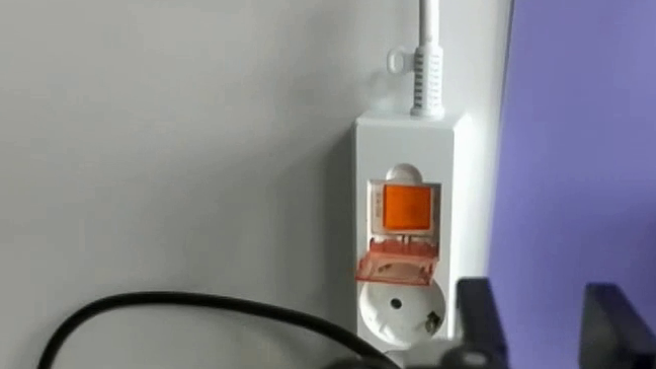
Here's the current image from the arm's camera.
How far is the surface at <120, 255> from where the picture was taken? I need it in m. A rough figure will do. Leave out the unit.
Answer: 0.42
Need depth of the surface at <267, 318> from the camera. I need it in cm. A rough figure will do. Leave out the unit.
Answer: 39
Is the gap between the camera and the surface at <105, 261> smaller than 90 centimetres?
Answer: Yep.
